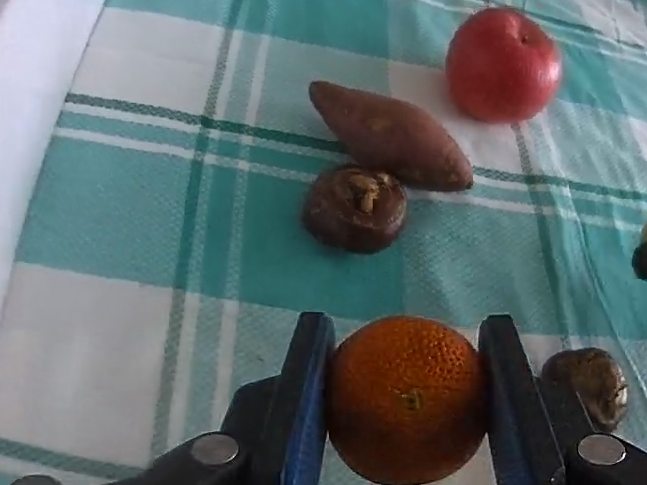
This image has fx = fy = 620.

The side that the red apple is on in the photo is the right.
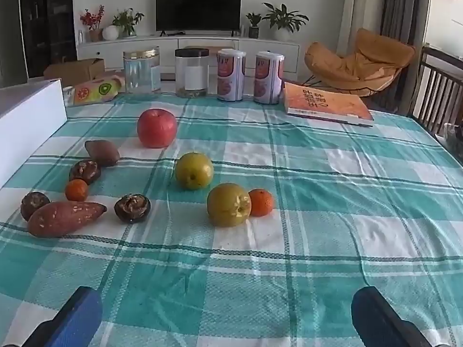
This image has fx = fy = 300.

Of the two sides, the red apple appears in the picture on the left.
